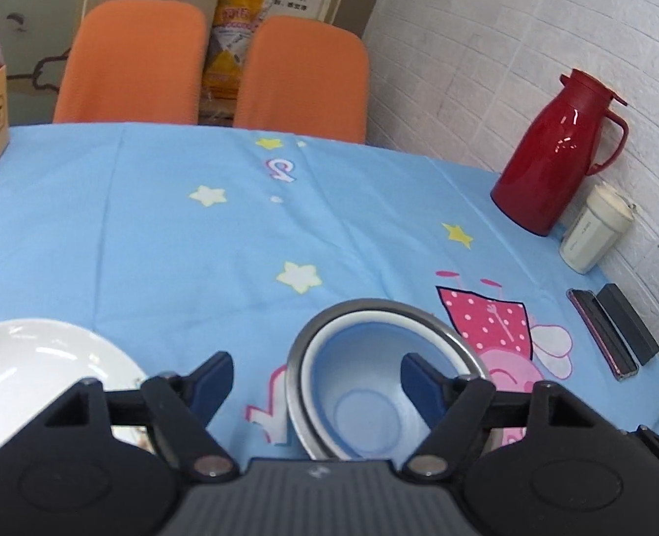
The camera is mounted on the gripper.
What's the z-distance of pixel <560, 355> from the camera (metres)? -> approximately 0.345m
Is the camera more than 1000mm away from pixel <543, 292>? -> no
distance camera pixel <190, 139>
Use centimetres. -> approximately 42.9cm
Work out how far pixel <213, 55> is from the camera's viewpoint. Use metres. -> approximately 1.015m
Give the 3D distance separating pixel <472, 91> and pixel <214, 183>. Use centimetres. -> approximately 71.9cm
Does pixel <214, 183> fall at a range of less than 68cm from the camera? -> yes
